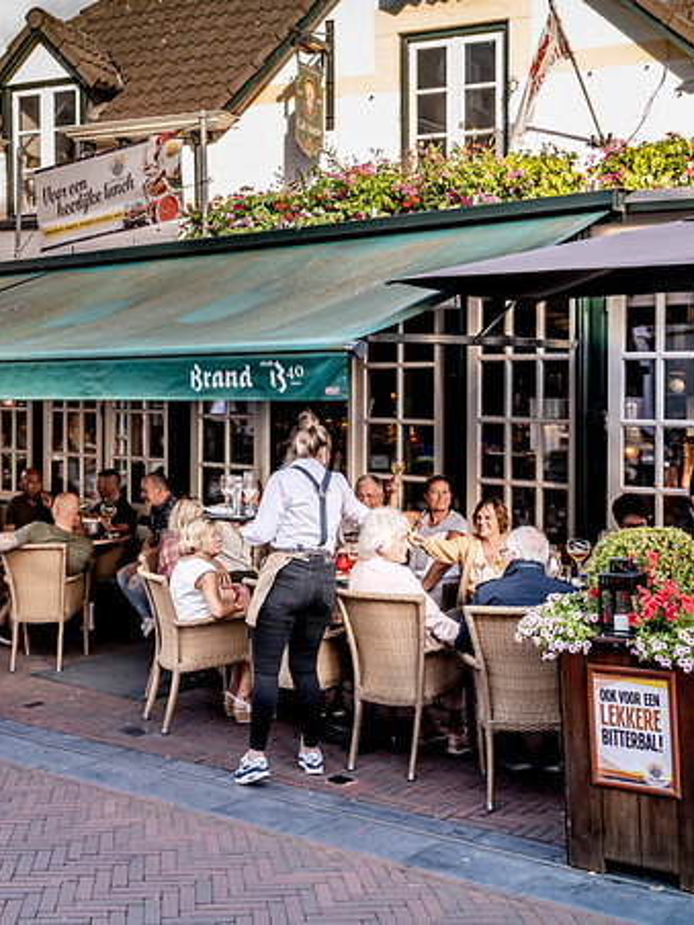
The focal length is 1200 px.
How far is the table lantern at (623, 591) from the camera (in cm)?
479.7
